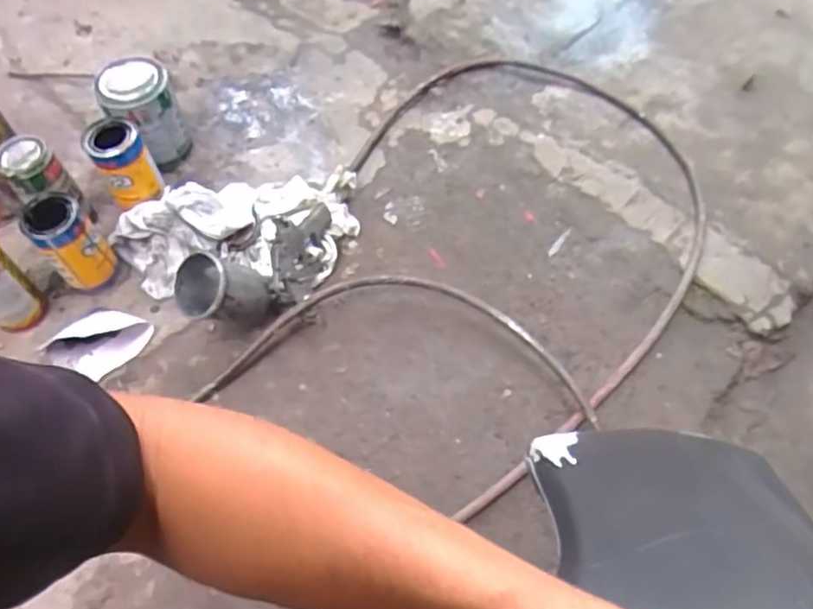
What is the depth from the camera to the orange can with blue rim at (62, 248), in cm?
83.6
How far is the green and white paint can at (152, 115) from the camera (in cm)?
94.1
